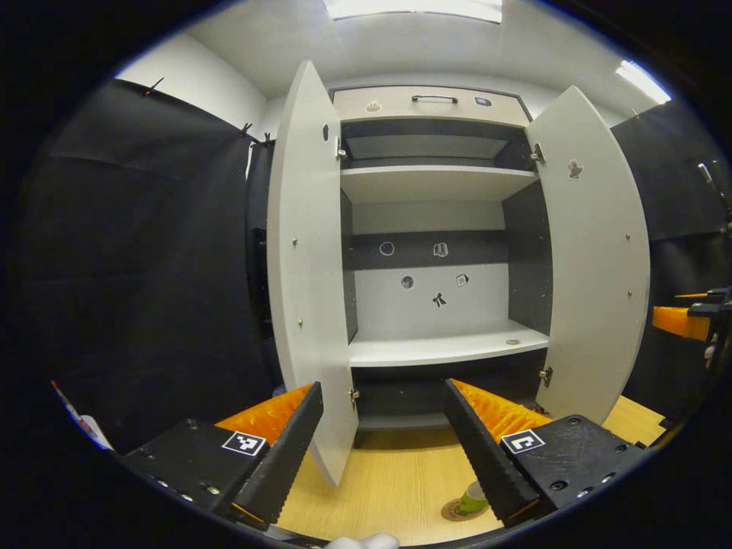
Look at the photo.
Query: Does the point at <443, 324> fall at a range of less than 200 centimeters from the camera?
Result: yes
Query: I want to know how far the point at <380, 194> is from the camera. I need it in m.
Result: Looks like 0.614 meters.
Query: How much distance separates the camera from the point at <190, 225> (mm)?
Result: Looks like 692 millimeters.
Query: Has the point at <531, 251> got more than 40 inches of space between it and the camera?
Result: no
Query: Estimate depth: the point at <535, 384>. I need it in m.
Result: Its depth is about 0.426 meters.
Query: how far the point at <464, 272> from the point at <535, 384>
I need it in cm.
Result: Roughly 41.6 centimeters.
